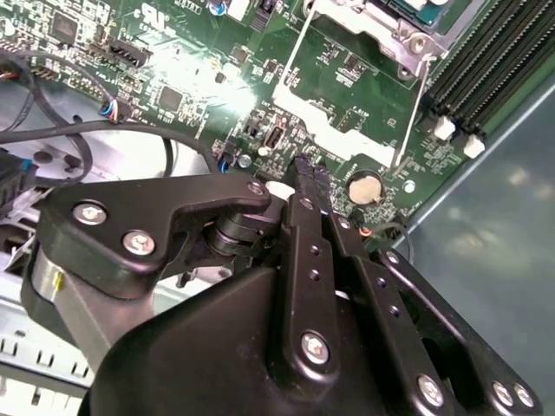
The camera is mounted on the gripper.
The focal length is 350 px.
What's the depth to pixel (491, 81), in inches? 7
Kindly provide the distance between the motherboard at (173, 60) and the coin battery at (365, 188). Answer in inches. 5
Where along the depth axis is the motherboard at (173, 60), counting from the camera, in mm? 175
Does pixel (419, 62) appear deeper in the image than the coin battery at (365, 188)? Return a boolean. false
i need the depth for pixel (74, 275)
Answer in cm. 7
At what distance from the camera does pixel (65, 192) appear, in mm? 72
